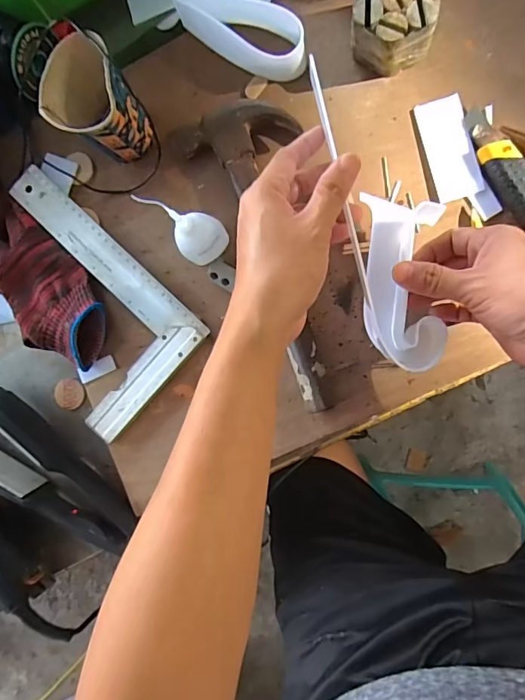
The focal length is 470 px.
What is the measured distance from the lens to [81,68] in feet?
1.37

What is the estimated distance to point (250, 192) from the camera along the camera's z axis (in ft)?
1.07

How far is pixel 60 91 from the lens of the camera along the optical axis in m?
0.41

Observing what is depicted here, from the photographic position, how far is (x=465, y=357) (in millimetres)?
422

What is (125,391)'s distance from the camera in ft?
1.50

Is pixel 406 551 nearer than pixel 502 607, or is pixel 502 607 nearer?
pixel 502 607

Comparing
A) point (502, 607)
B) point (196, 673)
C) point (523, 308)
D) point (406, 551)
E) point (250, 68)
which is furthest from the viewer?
point (406, 551)

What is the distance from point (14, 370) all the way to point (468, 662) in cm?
50.8

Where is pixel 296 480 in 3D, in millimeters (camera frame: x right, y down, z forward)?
(40, 152, 550)

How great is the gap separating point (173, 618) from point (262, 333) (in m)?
0.17

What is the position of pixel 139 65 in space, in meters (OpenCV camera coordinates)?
(-0.125, -0.288, 0.477)

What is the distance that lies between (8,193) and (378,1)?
1.284 ft

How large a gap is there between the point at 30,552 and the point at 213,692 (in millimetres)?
316

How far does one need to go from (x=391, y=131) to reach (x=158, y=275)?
0.26 m

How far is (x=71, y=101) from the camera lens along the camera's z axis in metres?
0.42

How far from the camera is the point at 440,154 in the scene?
426 mm

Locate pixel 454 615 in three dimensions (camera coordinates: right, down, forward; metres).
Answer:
(0.166, 0.229, 0.407)

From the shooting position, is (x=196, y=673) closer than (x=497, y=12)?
Yes

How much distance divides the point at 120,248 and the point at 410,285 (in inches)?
11.13

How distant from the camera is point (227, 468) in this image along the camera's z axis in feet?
0.92

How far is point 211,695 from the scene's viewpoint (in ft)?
0.83

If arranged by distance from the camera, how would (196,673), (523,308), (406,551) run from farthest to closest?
(406,551)
(523,308)
(196,673)

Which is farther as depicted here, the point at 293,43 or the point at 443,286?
the point at 293,43
